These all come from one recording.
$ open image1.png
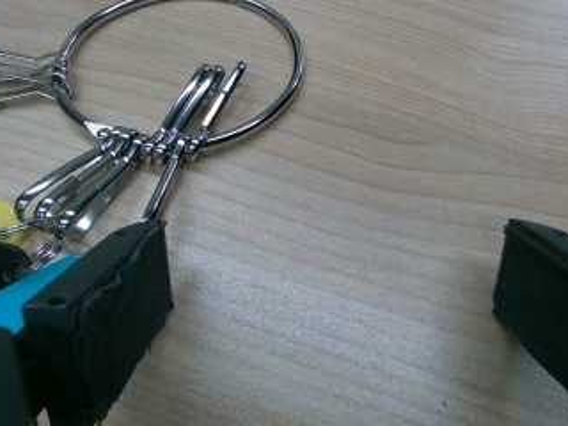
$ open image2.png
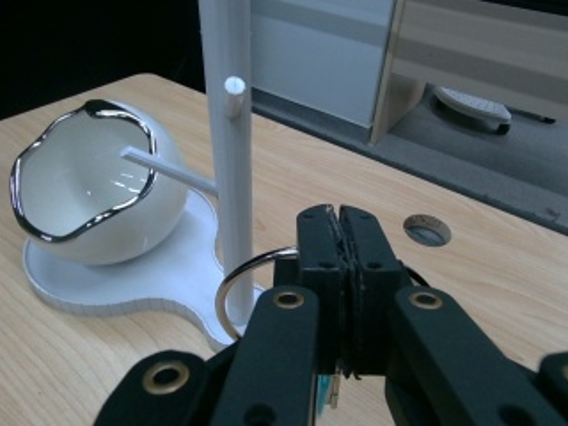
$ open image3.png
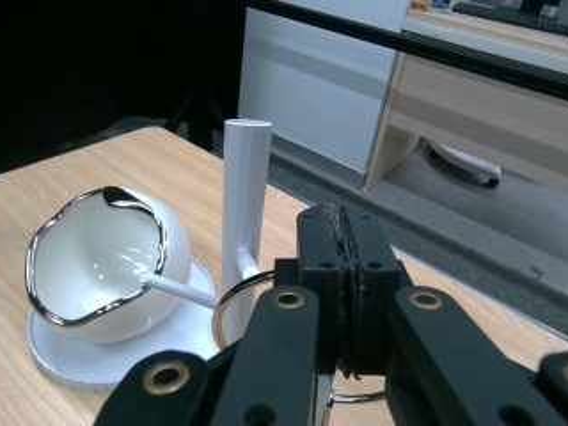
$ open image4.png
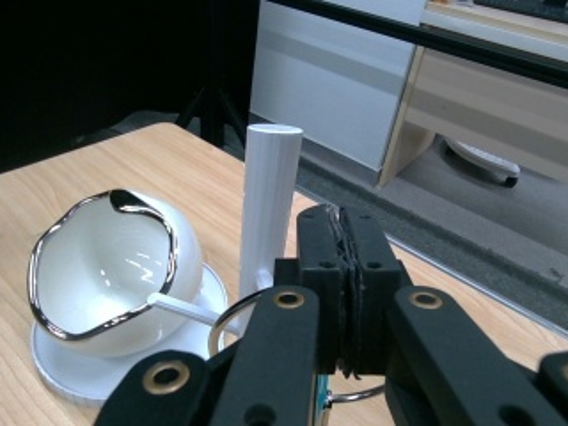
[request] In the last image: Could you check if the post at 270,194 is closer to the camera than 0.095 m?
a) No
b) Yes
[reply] a)
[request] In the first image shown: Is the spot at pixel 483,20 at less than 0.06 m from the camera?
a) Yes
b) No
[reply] b)
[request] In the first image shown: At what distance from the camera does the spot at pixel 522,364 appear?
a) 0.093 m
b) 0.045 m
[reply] a)
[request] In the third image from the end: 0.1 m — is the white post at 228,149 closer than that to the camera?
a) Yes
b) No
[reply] b)
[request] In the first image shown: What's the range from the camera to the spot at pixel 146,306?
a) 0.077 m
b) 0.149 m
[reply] a)
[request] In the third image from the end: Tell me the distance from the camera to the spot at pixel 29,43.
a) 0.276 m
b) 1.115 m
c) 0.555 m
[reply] b)
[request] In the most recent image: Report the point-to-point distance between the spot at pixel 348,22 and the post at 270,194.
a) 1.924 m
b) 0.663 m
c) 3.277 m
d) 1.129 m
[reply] d)
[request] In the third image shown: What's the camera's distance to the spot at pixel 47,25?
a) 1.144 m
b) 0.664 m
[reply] a)
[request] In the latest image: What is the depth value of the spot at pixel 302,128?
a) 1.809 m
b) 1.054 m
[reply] a)
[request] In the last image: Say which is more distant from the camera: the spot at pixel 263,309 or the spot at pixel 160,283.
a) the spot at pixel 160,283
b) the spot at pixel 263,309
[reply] a)
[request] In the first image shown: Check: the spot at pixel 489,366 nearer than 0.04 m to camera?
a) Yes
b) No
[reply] b)
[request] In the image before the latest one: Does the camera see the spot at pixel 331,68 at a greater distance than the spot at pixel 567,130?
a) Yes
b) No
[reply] a)
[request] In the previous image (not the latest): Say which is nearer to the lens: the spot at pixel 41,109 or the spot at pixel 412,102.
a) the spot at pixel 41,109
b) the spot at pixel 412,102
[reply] a)
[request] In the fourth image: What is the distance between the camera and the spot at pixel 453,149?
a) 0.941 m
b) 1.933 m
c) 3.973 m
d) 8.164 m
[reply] b)
